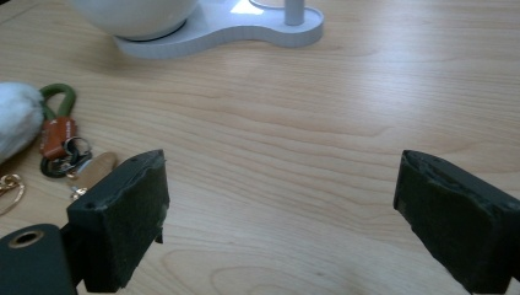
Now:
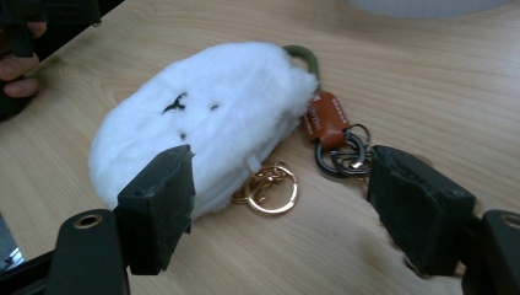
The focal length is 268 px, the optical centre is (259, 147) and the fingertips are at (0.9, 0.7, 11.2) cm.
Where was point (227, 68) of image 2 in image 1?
out of view
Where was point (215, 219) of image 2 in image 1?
out of view
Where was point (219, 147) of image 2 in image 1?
out of view
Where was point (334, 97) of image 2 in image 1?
[70, 120]
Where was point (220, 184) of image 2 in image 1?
out of view
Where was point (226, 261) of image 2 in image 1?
out of view
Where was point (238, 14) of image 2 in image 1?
[28, 59]
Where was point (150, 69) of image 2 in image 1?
out of view
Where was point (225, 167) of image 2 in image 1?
out of view
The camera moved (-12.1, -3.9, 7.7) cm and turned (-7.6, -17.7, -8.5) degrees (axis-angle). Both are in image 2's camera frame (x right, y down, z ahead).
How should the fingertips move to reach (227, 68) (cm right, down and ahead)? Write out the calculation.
Match in image 1: out of view, so can't triangulate
Depth ≈ 17.4 cm
Right of the camera = (x - centre x) × depth / focal length = (227 - 259) × 17.4 / 268 = -2.1 cm
Down from the camera = (y - centre y) × depth / focal length = (68 - 147) × 17.4 / 268 = -5.1 cm
Offset = (right, down, depth) - fingertips = (-2.1, -5.1, 17.4) - (0.9, 0.7, 11.2) = (-3.0, -5.8, 6.2) cm
Between the fingers? no
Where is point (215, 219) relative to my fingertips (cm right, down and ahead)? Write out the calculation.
Match in image 1: out of view, so can't triangulate
Depth ≈ 15.0 cm
Right of the camera = (x - centre x) × depth / focal length = (215 - 259) × 15.0 / 268 = -2.5 cm
Down from the camera = (y - centre y) × depth / focal length = (219 - 147) × 15.0 / 268 = 4.0 cm
Offset = (right, down, depth) - fingertips = (-2.5, 4.0, 15.0) - (0.9, 0.7, 11.2) = (-3.4, 3.3, 3.8) cm
Between the fingers? no
